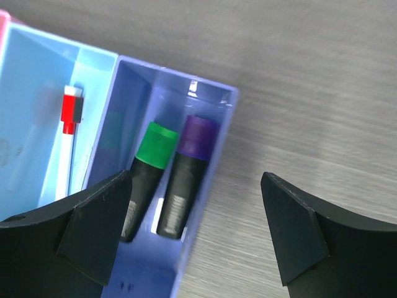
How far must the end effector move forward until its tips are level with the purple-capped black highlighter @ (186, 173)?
0.021m

